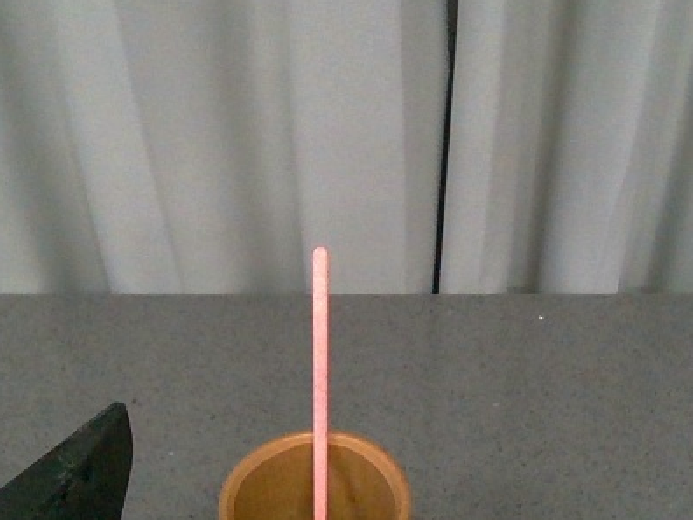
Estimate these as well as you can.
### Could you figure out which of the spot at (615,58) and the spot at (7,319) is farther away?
spot at (7,319)

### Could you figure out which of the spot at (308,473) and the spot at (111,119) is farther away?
spot at (111,119)

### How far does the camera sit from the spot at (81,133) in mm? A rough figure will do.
601

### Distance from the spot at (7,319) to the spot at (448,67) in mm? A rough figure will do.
463

